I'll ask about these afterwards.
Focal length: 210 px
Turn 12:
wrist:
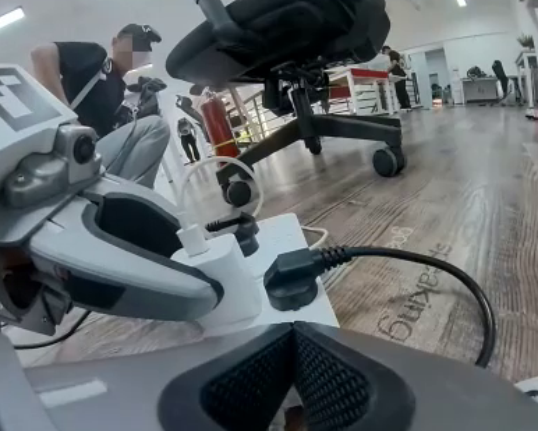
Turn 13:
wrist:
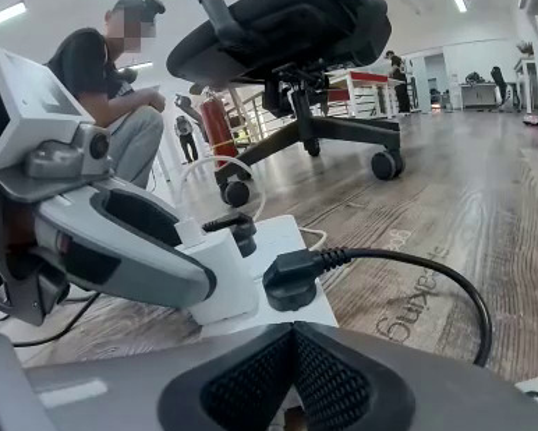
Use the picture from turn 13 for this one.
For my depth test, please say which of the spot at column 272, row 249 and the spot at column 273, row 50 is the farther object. spot at column 273, row 50
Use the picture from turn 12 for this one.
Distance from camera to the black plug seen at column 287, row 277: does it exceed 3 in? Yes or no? yes
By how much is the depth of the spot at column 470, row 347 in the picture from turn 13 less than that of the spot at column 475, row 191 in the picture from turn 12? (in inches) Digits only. 5.6
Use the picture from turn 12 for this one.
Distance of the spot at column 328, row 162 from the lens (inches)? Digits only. 26.9
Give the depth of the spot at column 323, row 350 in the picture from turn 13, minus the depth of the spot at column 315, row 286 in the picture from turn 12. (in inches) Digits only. -2.0
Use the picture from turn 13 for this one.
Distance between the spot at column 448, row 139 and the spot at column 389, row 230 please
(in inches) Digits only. 30.7
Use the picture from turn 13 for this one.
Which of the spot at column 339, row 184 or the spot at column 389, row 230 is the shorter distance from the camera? spot at column 389, row 230
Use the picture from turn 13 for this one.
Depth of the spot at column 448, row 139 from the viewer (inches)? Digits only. 25.2
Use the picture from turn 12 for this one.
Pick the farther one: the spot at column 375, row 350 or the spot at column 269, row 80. spot at column 269, row 80
